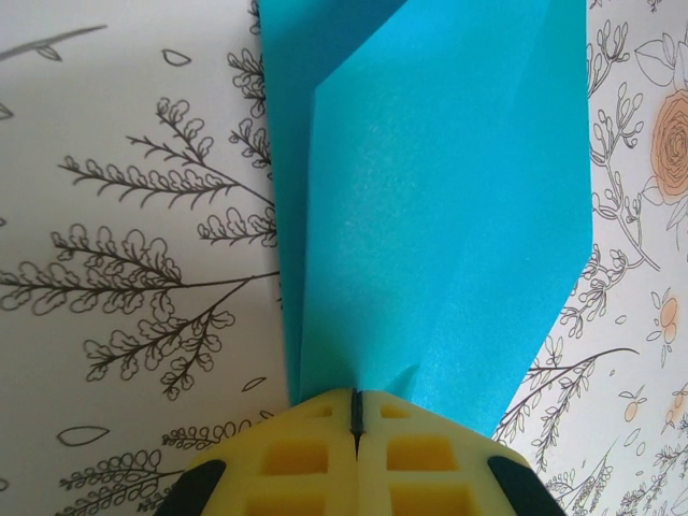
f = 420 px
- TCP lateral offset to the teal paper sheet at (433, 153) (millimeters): right: 17
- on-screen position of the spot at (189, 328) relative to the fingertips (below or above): above
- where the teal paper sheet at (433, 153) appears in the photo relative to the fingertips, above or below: above
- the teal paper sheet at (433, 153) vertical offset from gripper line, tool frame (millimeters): up: 52
